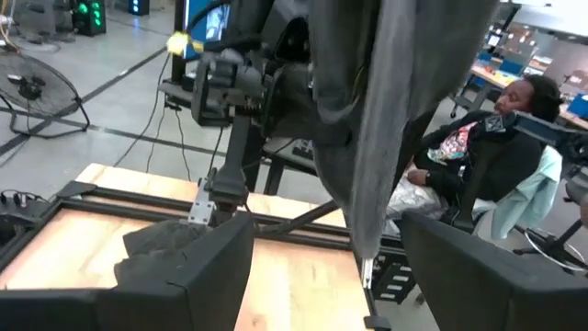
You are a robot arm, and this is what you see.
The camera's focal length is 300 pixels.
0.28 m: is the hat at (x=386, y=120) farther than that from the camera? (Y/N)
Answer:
N
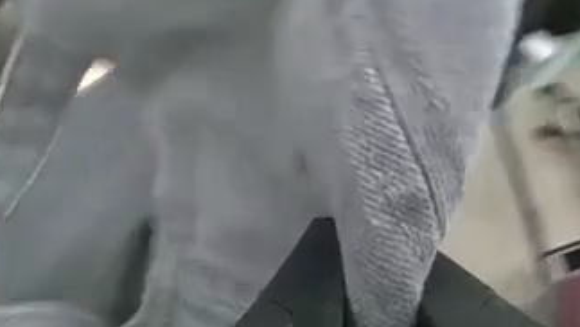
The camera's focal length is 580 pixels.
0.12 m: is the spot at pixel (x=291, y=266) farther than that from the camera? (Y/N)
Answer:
N
